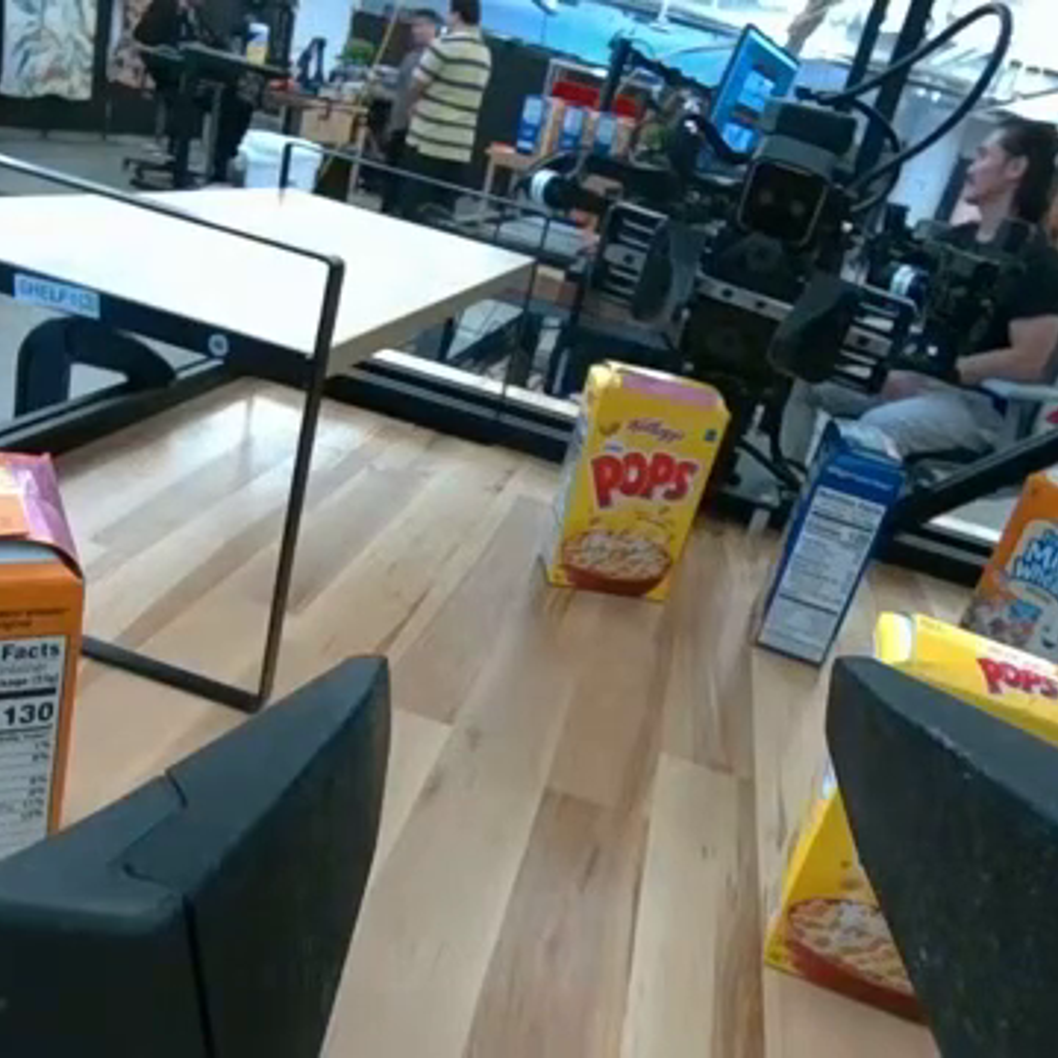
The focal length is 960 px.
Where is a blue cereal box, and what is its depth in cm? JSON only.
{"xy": [853, 486], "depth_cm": 49.7}
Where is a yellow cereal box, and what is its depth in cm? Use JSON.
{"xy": [650, 424], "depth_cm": 51.7}
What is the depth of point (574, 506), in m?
0.534
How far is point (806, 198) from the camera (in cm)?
53.2
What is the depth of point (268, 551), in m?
0.504
